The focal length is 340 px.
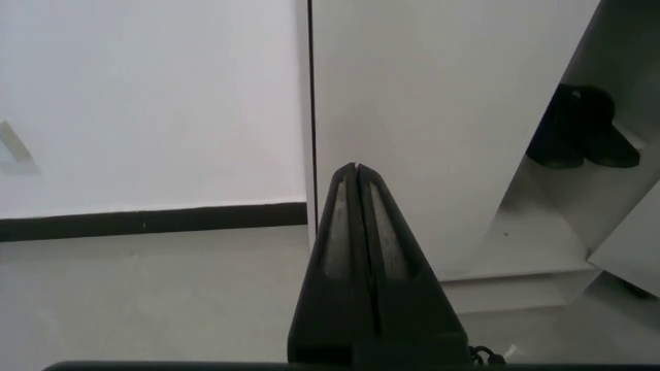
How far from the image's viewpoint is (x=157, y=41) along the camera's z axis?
53.9cm

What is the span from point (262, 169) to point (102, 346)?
443mm

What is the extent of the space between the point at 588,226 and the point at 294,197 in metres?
0.57

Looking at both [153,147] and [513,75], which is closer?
[513,75]

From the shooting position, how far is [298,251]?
0.76m

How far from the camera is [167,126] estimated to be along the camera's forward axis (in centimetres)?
63.5

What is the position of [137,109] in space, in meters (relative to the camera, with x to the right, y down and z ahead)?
(-0.348, -0.148, 0.610)

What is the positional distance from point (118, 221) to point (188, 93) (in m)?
0.38

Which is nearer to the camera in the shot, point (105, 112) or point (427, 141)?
point (427, 141)

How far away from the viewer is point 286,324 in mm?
647

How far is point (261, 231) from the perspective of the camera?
0.80 metres

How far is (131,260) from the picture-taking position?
2.454 feet

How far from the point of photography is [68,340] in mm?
629

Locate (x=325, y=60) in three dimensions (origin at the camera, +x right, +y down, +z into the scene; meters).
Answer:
(-0.004, -0.111, 0.287)

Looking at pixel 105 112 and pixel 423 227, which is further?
pixel 105 112

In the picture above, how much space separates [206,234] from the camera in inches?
31.41

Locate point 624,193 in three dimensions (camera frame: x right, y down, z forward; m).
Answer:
(0.456, 0.003, 0.520)

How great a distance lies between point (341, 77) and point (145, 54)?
1.369ft

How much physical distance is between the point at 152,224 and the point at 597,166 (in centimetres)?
89.7

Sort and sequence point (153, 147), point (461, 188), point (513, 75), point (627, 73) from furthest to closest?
point (153, 147) → point (627, 73) → point (461, 188) → point (513, 75)

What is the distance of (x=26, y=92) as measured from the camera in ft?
1.89

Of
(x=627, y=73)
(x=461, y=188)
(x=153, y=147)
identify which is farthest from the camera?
(x=153, y=147)

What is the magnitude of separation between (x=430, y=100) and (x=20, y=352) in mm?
816
